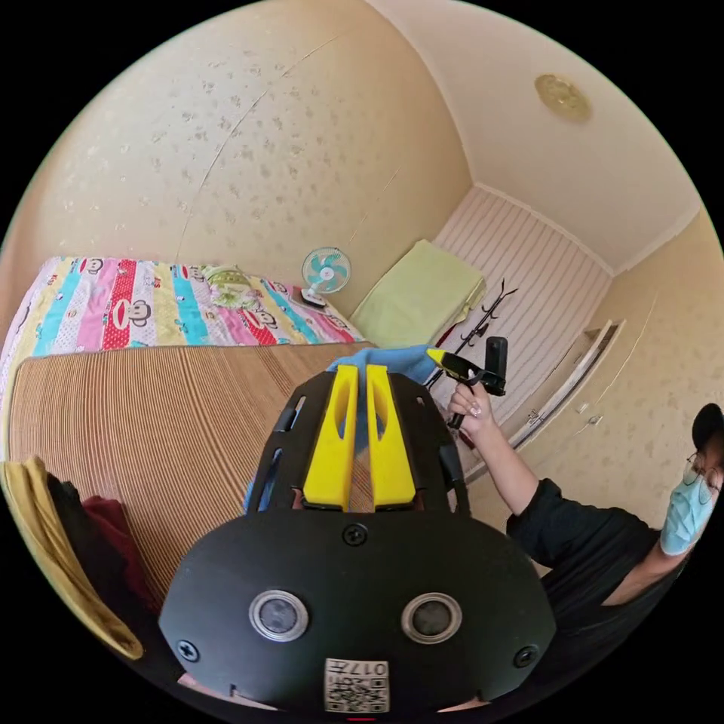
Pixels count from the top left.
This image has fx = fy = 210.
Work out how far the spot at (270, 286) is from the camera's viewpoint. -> 1.22 metres.
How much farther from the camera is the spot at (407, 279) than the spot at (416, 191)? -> 0.56 metres.
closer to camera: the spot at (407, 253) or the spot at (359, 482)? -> The spot at (359, 482).
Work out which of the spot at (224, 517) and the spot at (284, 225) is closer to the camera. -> The spot at (224, 517).
